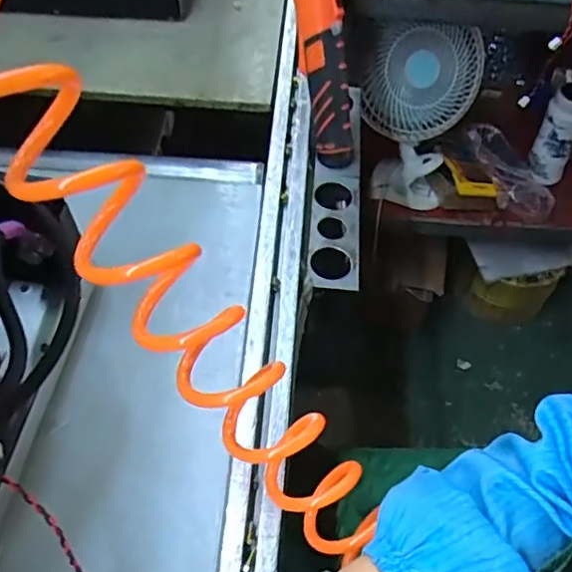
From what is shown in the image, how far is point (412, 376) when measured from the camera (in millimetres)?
1216

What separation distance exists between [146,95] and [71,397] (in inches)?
13.75

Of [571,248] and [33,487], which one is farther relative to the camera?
[571,248]

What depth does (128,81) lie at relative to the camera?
0.68 meters

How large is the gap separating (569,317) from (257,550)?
1156 mm

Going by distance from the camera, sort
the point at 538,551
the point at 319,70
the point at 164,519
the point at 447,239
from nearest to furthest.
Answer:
the point at 538,551, the point at 164,519, the point at 319,70, the point at 447,239

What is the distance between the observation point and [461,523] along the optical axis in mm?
294

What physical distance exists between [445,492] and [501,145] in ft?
2.95

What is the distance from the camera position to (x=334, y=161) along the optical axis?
644 mm

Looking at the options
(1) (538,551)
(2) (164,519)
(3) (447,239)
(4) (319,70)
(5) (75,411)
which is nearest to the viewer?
(1) (538,551)

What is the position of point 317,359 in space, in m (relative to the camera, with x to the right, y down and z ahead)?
(0.062, 0.143, 1.122)

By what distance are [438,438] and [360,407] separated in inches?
7.28

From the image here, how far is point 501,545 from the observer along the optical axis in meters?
0.28

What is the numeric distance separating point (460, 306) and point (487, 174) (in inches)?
12.81

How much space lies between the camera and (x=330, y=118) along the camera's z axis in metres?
0.63

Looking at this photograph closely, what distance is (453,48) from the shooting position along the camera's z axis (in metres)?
0.90

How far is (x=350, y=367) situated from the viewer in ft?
3.78

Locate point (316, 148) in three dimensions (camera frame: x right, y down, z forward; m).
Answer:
(0.034, -0.143, 0.641)

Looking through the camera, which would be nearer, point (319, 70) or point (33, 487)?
point (33, 487)

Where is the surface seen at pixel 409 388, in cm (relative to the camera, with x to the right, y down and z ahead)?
(26.0, 21.6, 120.9)

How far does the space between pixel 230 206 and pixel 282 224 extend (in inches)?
2.10

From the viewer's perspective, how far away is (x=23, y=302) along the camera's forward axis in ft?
1.70

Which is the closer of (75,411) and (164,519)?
(164,519)
